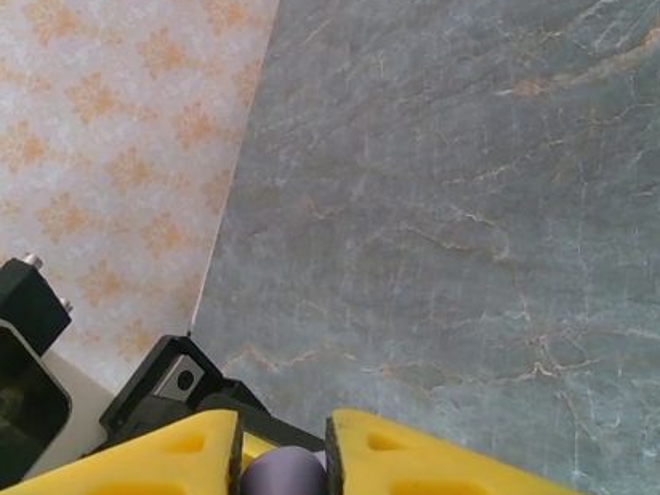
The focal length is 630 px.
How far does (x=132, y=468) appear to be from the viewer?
0.07 metres

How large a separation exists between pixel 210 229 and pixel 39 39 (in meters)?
0.30

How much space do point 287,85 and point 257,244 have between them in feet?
0.54

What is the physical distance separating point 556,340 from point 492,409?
0.190ft

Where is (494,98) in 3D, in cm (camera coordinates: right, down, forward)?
(10.3, -9.5, 39.7)

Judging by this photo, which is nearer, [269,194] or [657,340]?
[657,340]

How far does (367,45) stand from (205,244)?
38.0cm

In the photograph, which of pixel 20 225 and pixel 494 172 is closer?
pixel 494 172

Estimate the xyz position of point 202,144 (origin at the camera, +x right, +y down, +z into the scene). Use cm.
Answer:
(-15.8, -12.7, 76.2)

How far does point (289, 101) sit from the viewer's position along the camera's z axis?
62.0cm

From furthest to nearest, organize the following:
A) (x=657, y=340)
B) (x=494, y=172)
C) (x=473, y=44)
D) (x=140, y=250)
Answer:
(x=140, y=250) → (x=473, y=44) → (x=494, y=172) → (x=657, y=340)

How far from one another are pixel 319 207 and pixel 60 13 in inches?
14.32

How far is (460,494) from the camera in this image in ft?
0.24

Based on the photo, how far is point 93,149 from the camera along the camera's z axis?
2.282ft

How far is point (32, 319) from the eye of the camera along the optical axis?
0.481ft

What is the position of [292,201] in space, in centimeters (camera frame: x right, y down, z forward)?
(-3.6, -4.4, 58.7)

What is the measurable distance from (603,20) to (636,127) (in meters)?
0.07

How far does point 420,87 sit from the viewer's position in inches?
18.02

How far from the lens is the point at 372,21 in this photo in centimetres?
52.1

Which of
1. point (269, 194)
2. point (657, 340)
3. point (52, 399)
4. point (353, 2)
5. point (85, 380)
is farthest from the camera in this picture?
point (269, 194)

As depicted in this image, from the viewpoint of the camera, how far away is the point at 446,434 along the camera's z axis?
1.290 feet

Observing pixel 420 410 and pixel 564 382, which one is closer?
pixel 564 382

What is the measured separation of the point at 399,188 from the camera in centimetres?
46.1
